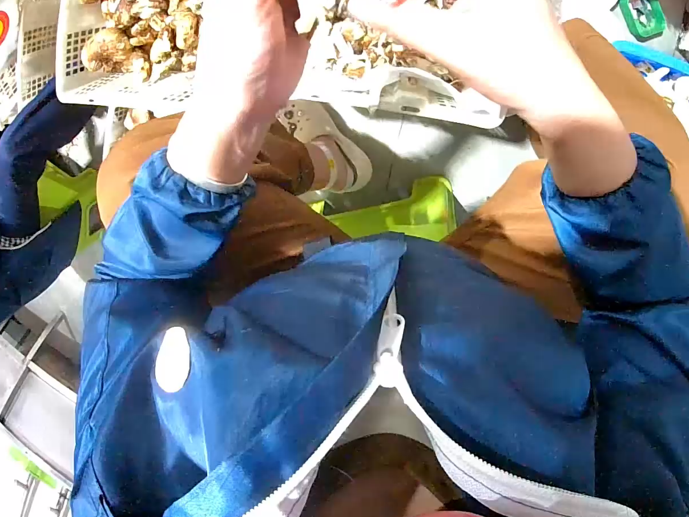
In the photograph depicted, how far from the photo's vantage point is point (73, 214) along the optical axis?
83.2cm

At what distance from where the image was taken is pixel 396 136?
0.728 m

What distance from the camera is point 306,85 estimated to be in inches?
16.55

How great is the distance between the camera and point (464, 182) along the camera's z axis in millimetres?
770

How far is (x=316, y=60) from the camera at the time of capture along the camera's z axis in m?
0.416

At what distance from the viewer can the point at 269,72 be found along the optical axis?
0.619 ft

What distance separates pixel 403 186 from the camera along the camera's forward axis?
0.793 metres

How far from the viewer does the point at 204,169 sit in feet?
0.729

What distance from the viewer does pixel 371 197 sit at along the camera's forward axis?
83.9 centimetres
